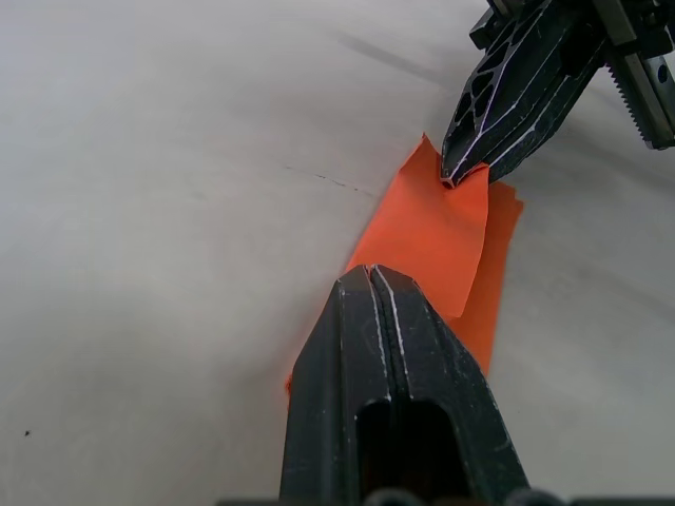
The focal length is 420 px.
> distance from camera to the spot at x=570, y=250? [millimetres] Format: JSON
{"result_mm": 133}
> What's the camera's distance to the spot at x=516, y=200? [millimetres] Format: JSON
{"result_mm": 143}
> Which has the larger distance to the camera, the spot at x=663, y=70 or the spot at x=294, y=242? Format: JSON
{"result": "spot at x=663, y=70"}
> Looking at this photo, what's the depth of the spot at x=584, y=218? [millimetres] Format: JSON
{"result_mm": 143}
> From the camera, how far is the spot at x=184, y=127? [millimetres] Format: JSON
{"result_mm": 134}
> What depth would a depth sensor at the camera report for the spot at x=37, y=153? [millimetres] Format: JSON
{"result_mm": 115}
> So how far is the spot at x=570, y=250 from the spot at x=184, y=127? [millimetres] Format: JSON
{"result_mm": 131}
